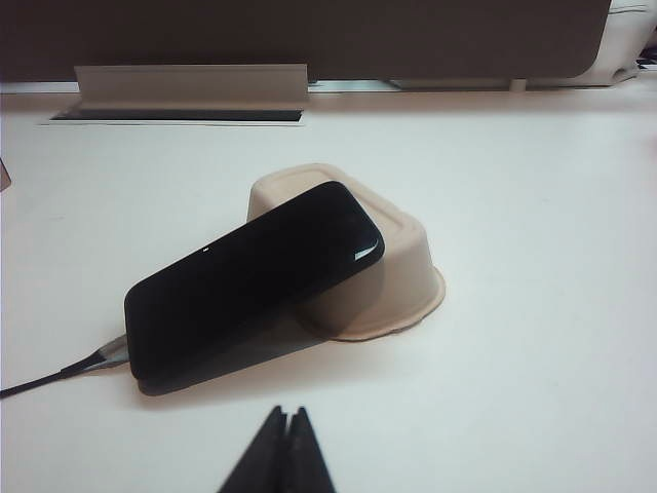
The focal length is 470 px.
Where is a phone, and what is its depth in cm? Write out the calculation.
Location: (201, 307)
Edge pixels: (129, 351), (368, 217)
Size in the image = sqrt((368 - 129)**2 + (351 - 217)**2) = 274 px
True size ~ 16.2 cm
Distance from the camera = focal length * true size / size in the image = 470 * 16.2 / 274 = 27.8 cm
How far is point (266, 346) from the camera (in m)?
0.30
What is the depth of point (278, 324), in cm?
31.2
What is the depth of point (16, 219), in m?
0.44
